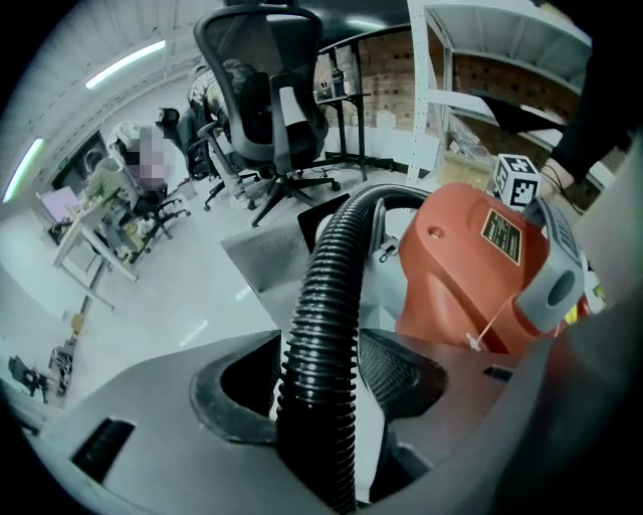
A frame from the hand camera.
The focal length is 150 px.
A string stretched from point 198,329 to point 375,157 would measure 185.2 centimetres.
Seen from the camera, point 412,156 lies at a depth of 57.1 centimetres.
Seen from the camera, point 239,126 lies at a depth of 43.8 centimetres.
